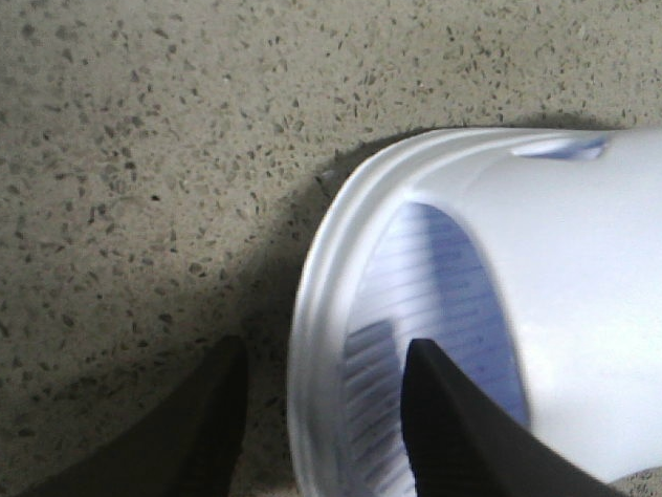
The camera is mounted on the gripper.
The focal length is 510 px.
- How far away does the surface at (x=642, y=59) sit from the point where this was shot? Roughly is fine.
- 20 centimeters
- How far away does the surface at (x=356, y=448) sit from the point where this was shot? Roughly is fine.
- 11 centimeters
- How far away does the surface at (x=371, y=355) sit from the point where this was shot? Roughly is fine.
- 12 centimeters
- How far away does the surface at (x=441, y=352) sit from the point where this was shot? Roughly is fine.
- 11 centimeters
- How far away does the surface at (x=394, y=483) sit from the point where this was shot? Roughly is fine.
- 12 centimeters
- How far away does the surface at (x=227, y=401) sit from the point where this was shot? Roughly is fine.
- 9 centimeters
